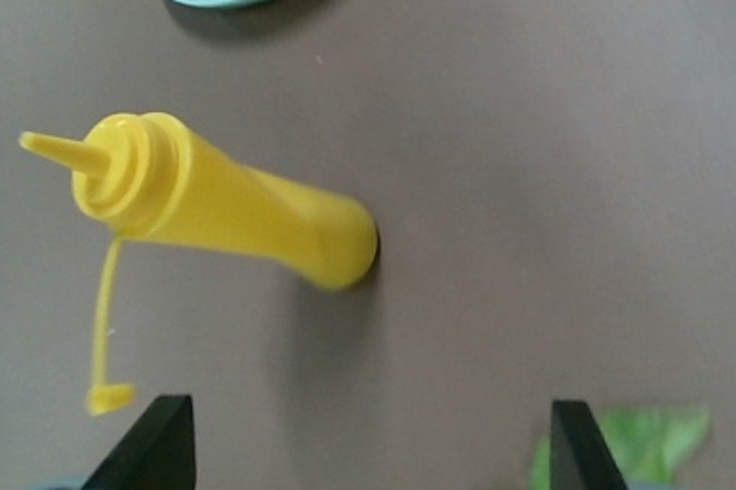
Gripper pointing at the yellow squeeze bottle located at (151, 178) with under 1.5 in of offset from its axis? no
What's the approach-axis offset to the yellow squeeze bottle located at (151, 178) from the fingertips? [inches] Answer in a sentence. Ignoring sideways offset, the yellow squeeze bottle located at (151, 178) is ahead of the fingertips along the approach axis by 3.4 in.
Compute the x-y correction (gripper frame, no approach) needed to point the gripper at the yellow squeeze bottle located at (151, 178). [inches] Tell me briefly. It's 3.1 in left and 1.7 in up.
